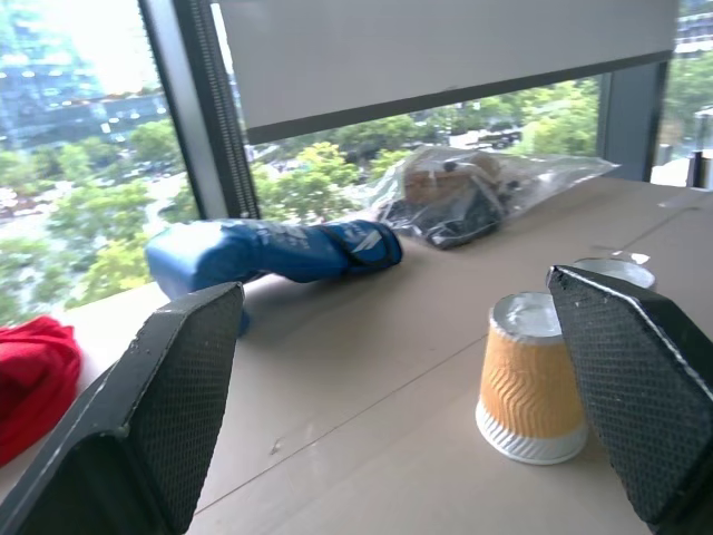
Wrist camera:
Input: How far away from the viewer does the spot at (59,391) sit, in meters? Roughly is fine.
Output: The estimated depth of the spot at (59,391) from the camera is 0.34 meters.
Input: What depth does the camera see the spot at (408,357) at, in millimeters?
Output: From the lens, the spot at (408,357) is about 370 millimeters away.
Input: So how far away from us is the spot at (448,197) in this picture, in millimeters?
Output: The spot at (448,197) appears at a camera distance of 626 millimeters.
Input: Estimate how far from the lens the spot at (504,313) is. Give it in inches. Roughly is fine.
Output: The range from the camera to the spot at (504,313) is 11 inches.
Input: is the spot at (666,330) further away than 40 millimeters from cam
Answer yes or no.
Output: Yes.
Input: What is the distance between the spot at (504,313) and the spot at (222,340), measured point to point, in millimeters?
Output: The 3D distance between the spot at (504,313) and the spot at (222,340) comes to 232 millimeters.
